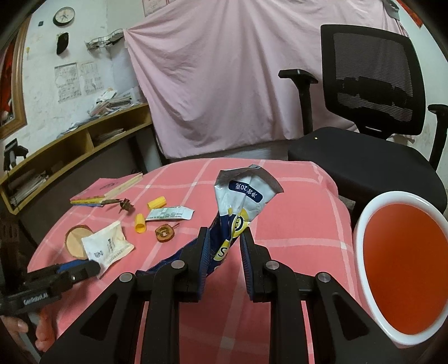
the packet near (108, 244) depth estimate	17.6 centimetres
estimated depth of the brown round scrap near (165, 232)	19.3 centimetres
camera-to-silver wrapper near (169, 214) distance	21.5 centimetres
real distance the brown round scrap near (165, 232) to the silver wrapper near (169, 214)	2.9 centimetres
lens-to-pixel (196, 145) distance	109.9 centimetres
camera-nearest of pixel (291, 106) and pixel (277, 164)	Pixel (277, 164)
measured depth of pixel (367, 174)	27.3 centimetres
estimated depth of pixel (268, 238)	16.8 centimetres
